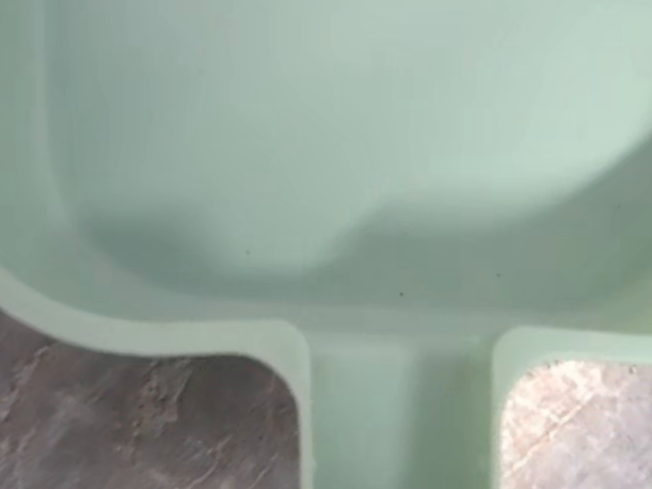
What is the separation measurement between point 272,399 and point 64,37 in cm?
7.5

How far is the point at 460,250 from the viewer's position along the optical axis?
12.3cm

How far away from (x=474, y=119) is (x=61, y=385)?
9.3 cm

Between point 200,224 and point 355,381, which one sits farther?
point 200,224

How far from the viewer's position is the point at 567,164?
0.124 m

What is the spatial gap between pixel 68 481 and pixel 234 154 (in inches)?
2.73

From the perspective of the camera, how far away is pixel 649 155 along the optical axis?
4.86 inches

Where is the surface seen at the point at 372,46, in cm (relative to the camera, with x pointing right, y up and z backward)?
(0.9, 3.5, -12.6)

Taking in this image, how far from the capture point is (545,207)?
12.3cm

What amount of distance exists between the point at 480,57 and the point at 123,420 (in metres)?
0.096

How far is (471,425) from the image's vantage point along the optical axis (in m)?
0.086

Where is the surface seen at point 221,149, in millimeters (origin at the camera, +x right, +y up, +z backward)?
(-18, 16, -124)

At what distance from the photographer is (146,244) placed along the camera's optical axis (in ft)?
0.401

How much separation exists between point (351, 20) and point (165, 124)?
0.039 m

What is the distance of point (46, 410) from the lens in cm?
13.6

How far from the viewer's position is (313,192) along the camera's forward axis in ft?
0.406

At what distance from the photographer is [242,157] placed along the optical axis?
12.4 centimetres

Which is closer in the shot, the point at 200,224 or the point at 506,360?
the point at 506,360

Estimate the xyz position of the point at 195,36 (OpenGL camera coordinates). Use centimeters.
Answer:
(-2.3, 3.6, -12.6)
